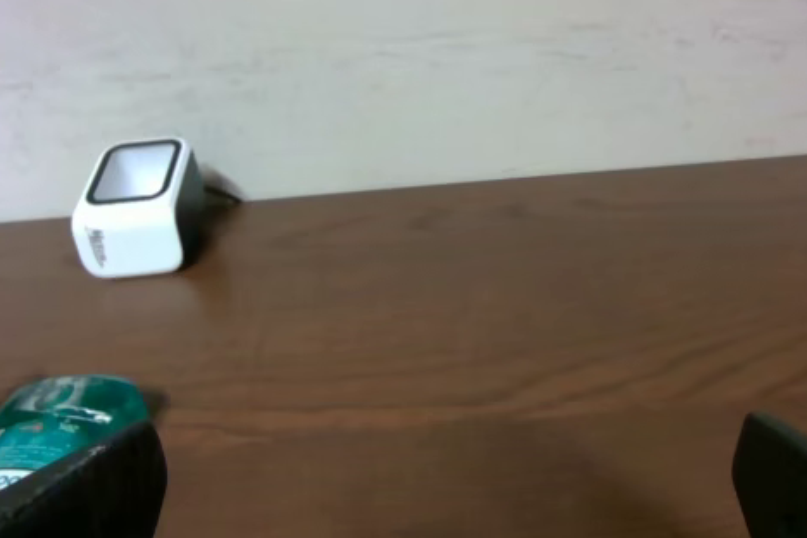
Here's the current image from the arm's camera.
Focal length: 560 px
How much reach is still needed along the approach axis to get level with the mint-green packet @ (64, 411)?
0.160 meters
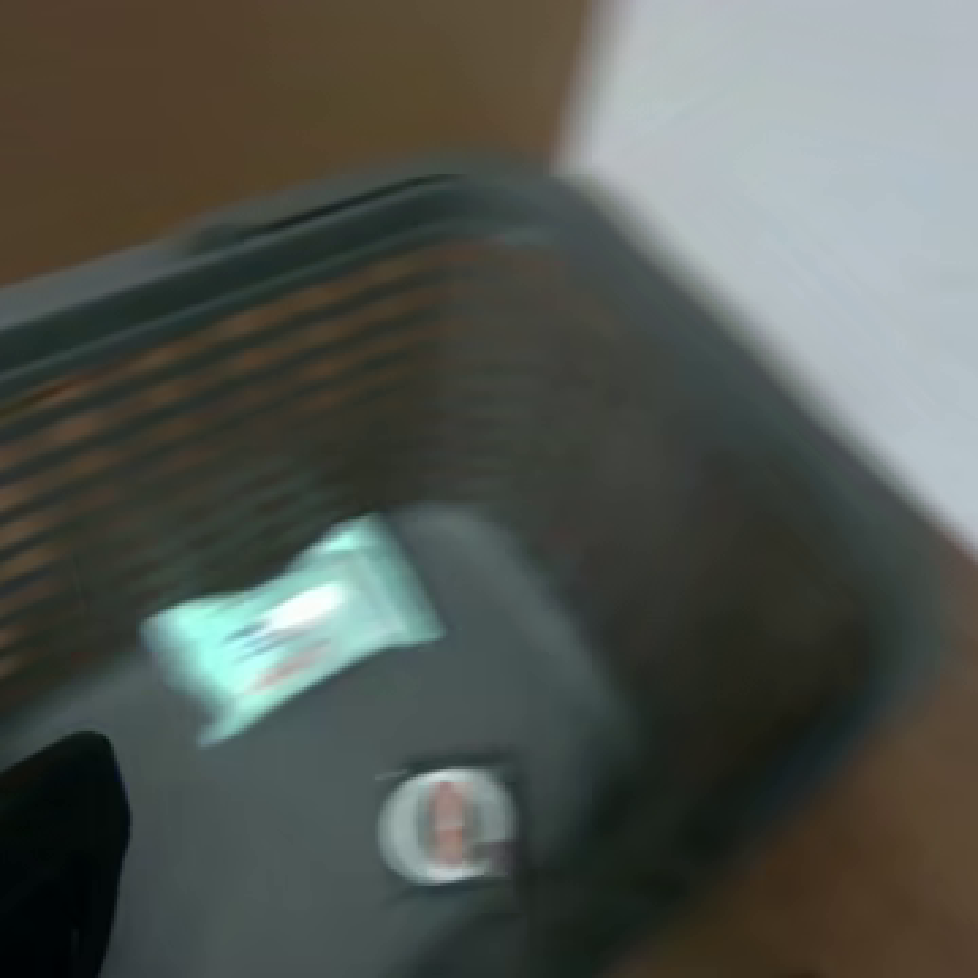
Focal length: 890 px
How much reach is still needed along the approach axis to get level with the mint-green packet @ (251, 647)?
0.321 meters
